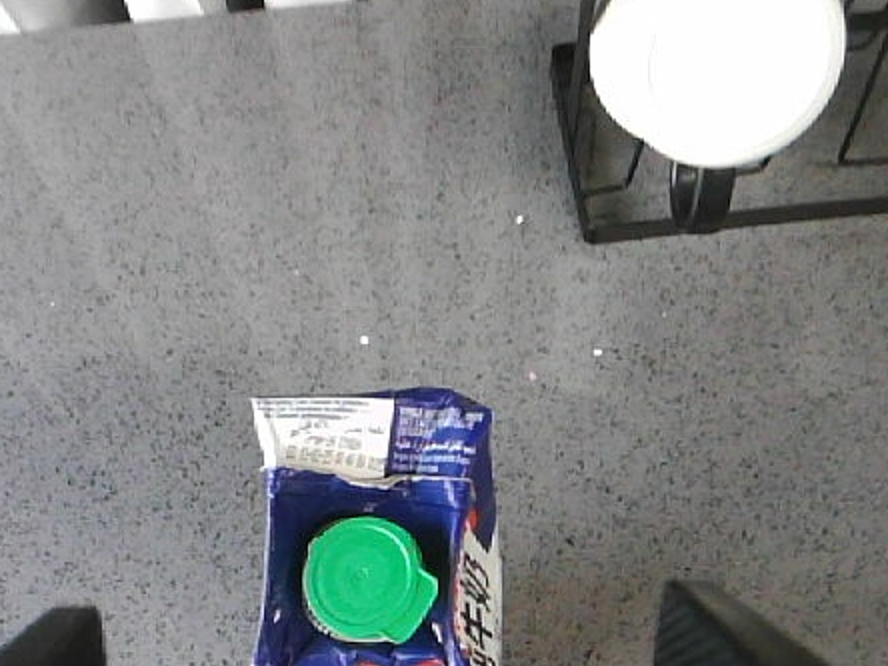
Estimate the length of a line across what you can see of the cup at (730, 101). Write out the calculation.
True size ≈ 9.1 cm
Edges: (601, 101), (827, 101)
Size in the image = 827 - 601 = 226 px
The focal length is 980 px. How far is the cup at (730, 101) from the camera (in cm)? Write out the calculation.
Distance from the camera = focal length * true size / size in the image = 980 * 9.1 / 226 = 39.5 cm
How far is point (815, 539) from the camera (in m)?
0.445
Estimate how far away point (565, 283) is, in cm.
51.2
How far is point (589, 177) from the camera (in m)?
0.532
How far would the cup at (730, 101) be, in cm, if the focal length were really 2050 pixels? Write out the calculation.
Distance from the camera = focal length * true size / size in the image = 2050 * 9.1 / 226 = 82.5 cm
